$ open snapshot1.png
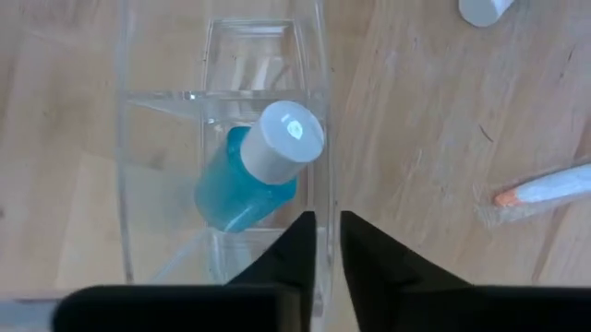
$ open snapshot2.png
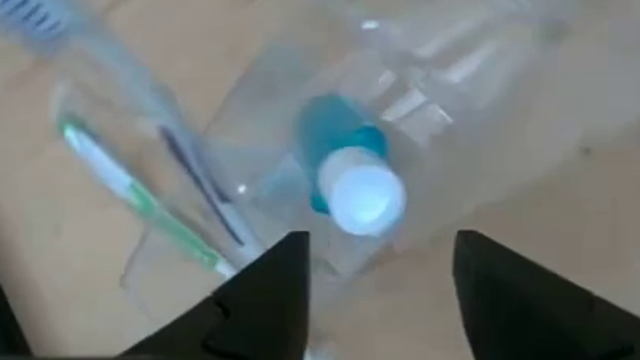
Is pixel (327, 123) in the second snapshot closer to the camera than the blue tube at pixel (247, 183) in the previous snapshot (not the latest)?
No

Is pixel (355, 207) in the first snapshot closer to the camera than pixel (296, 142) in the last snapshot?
Yes

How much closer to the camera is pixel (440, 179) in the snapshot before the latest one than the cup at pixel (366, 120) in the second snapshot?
6.0 cm

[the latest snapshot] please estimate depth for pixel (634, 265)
20.7 cm

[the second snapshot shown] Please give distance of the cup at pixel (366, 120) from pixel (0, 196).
22.5 cm

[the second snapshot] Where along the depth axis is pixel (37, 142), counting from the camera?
29.7 cm

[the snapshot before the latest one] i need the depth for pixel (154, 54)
16.8 cm

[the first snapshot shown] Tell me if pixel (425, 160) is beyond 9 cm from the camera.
Yes

